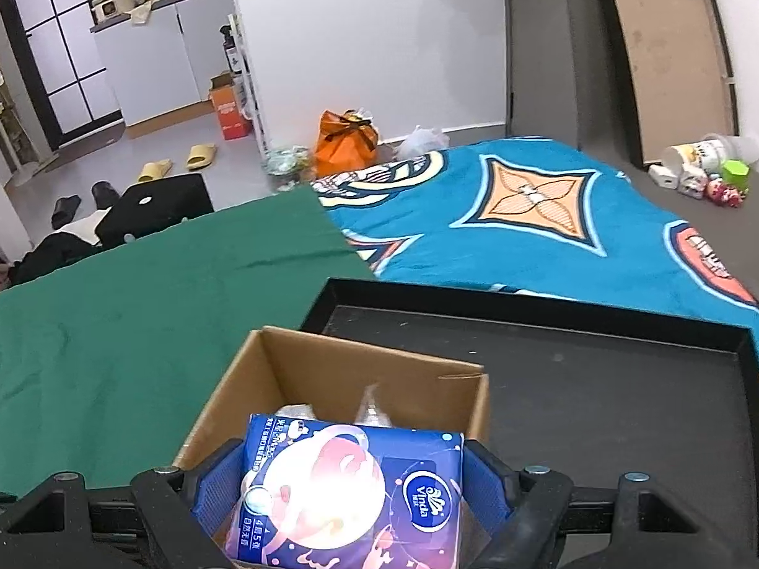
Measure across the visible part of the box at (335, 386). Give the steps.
Physical size ≈ 14.6 cm
Opposite edges: (208, 400), (483, 370)
Apparent size = √((483 − 208)² + (400 − 370)²) = 277 px
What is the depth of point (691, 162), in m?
0.519
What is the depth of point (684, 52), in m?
0.531
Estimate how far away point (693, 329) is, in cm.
29.9
